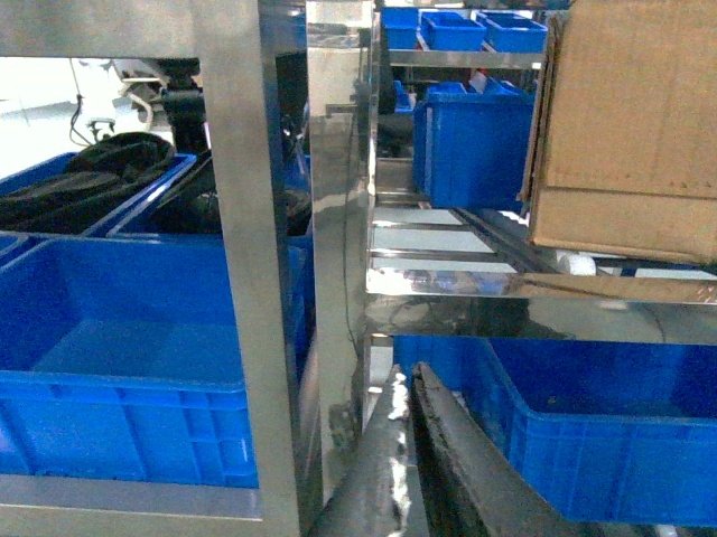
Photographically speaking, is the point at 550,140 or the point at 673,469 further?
the point at 673,469

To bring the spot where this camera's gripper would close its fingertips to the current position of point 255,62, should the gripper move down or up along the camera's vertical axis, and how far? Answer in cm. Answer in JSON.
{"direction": "up", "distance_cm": 14.9}

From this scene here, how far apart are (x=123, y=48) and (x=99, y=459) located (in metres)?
0.439

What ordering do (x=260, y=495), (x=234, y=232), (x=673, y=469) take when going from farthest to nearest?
(x=673, y=469) → (x=260, y=495) → (x=234, y=232)

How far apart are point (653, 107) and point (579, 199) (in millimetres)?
86

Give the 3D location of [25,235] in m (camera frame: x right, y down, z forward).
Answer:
(-0.534, -0.067, 0.692)

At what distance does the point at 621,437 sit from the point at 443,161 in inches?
18.24

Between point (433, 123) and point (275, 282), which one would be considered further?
point (433, 123)

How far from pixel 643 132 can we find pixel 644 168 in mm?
28

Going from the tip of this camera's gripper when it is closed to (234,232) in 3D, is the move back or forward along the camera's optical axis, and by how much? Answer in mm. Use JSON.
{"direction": "forward", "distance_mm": 214}

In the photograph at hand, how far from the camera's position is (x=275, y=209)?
30.7 centimetres

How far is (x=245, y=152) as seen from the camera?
0.286m

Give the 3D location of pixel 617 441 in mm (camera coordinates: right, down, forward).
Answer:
(311, 206, 565)

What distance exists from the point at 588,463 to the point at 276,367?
1.456 ft

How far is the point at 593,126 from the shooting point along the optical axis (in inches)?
14.41

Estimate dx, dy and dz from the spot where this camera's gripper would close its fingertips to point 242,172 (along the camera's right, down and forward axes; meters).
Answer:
(-0.092, -0.092, 0.193)

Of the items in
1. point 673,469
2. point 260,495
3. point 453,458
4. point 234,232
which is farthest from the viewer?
point 673,469

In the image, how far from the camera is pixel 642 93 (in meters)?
0.350

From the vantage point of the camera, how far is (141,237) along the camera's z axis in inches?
29.78

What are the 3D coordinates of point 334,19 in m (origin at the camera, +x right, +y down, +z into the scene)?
(-0.021, -0.151, 0.260)

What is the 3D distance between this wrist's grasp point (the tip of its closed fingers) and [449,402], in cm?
1.9

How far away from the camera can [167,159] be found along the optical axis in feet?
3.271

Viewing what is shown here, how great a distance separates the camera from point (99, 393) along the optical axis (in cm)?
44.9

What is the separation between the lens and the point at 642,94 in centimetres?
35.0

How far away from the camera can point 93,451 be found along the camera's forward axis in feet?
1.606

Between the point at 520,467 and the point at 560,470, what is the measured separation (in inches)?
1.96

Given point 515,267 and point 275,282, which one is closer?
point 275,282
